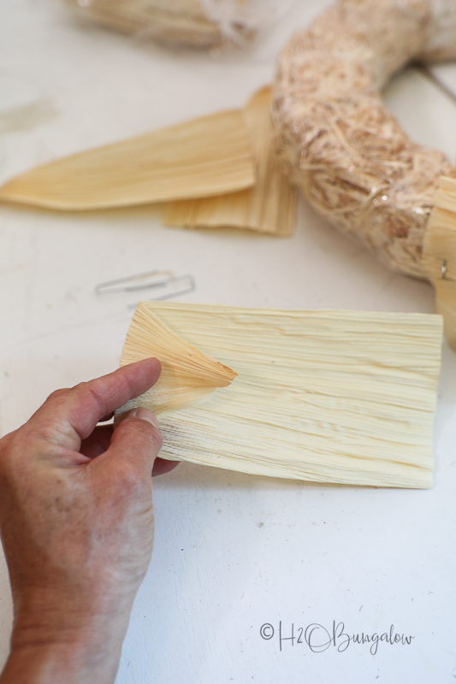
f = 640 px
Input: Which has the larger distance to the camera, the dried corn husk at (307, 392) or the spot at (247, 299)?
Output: spot at (247, 299)
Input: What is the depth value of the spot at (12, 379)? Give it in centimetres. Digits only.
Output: 35
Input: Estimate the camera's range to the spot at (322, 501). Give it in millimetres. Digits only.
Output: 303
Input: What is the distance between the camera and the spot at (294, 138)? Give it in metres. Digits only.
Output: 0.36
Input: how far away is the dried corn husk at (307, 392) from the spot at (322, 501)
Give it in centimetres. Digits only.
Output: 5
